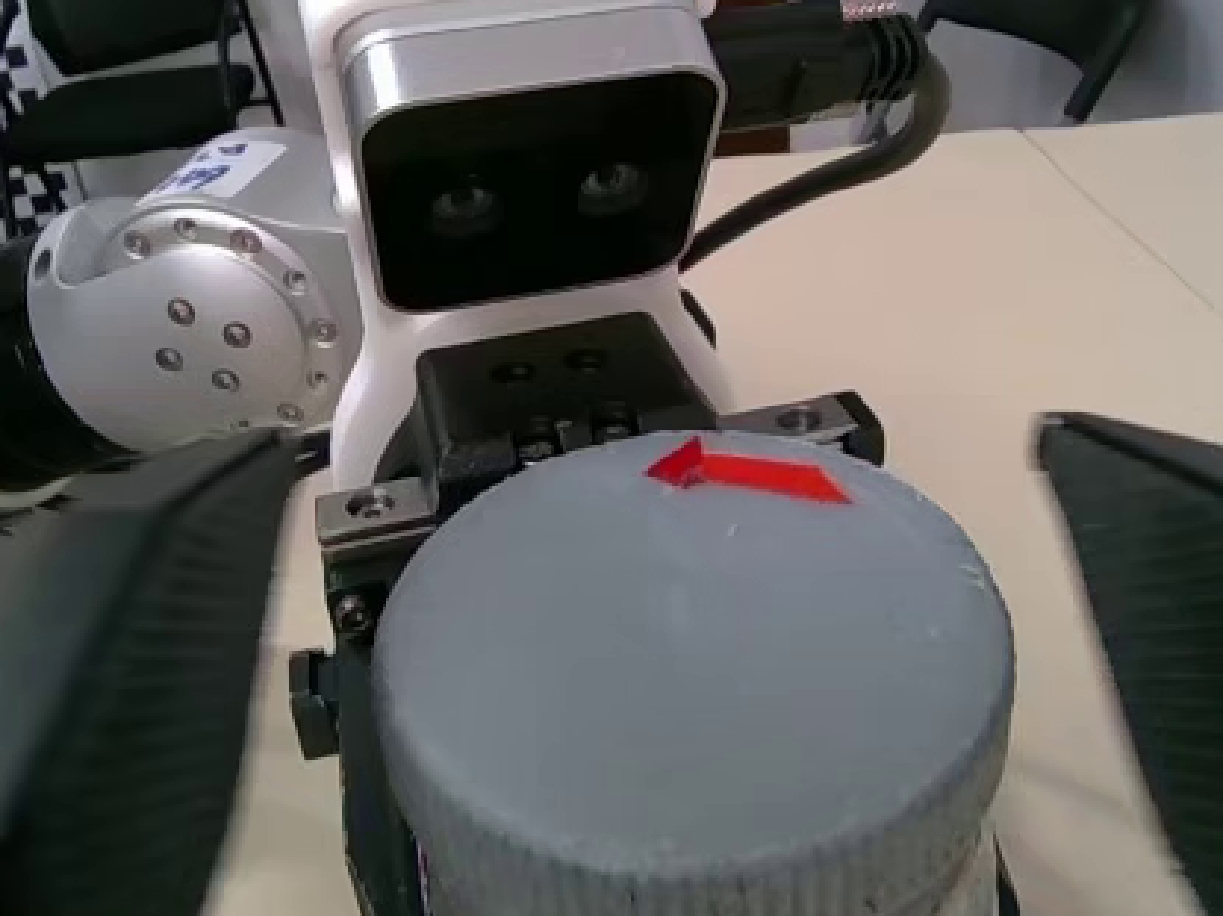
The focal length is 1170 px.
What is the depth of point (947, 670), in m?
0.08
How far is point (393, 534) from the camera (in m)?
0.15
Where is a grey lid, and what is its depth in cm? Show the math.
Location: (696, 720)
Opposite edges: (381, 718), (1011, 677)
Apparent size = √((1011 - 381)² + (718 - 677)²) = 631 px
Real size ≈ 4.6 cm
Depth = focal length × real size / apparent size = 1170 × 4.6 / 631 = 8.5 cm
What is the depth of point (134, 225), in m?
0.23
